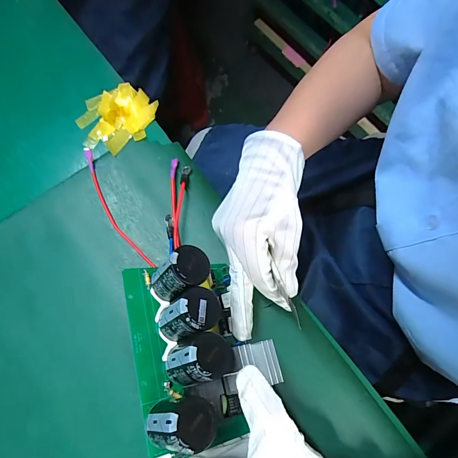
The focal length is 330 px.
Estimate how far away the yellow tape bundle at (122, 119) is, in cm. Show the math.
Endpoints: (84, 143), (158, 104)
Real size ≈ 9.9 cm
Size in pixels = √((158 − 84)² + (143 − 104)²) = 84 px
Depth = focal length × real size / size in pixels = 330 × 9.9 / 84 = 38.9 cm
